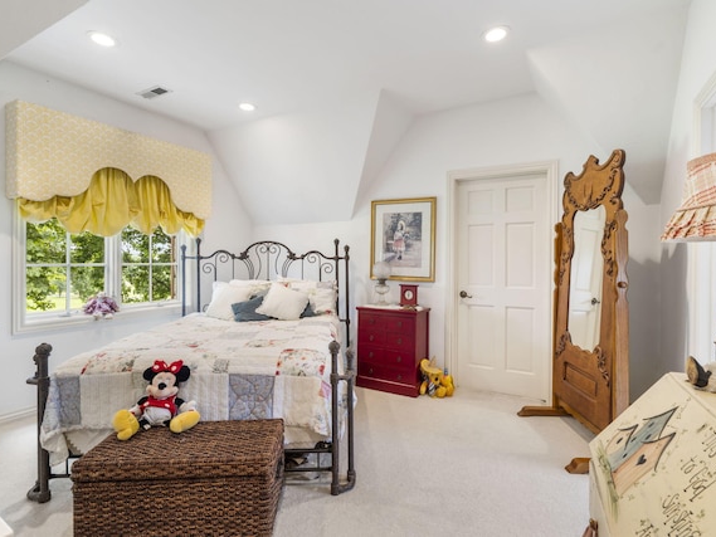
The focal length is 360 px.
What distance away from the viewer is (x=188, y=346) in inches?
85.6

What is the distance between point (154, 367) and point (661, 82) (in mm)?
3331

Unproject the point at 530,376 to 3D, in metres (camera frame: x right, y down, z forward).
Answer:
(1.53, 0.96, 3.17)

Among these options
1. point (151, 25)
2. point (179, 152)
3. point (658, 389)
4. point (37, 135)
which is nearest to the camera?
point (658, 389)

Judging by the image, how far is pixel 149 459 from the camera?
151cm

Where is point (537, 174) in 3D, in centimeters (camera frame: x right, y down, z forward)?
(157, -82, 311)

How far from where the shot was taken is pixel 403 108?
3.39m

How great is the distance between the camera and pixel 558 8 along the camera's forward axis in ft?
6.63

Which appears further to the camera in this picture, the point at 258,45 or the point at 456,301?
the point at 456,301

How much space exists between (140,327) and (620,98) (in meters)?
4.33

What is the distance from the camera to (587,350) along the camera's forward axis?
2.31 m

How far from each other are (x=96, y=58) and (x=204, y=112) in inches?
39.2

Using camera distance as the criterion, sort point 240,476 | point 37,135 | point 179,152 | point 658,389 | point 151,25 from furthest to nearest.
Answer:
point 179,152 → point 37,135 → point 151,25 → point 240,476 → point 658,389

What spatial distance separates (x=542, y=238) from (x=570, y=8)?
1665mm

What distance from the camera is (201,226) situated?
3950 millimetres

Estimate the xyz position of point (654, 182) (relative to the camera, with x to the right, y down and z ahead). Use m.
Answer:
(2.13, -0.61, 2.54)

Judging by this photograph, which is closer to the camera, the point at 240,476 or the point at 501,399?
the point at 240,476

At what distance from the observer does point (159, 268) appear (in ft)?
12.5

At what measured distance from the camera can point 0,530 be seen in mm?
582

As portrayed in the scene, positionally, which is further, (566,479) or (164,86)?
(164,86)

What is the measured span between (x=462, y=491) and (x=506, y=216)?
7.50 feet

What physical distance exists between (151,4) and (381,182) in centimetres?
229

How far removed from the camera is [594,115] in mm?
2533
